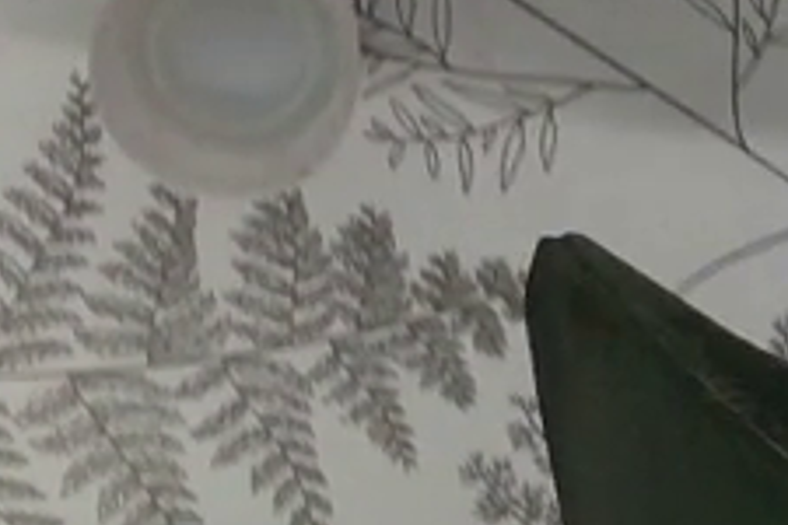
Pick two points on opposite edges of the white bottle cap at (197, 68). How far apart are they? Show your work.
Actual size ≈ 3.4 cm
Edges: (92, 68), (358, 68)
Apparent size = 358 − 92 = 266 px
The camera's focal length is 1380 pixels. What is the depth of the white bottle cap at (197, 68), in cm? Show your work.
Depth = focal length × actual size / apparent size = 1380 × 3.4 / 266 = 17.6 cm
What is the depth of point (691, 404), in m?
0.10
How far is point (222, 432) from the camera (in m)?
0.19
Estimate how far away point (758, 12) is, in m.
0.16
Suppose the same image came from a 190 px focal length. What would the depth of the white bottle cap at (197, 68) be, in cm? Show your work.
Depth = focal length × actual size / apparent size = 190 × 3.4 / 266 = 2.4 cm
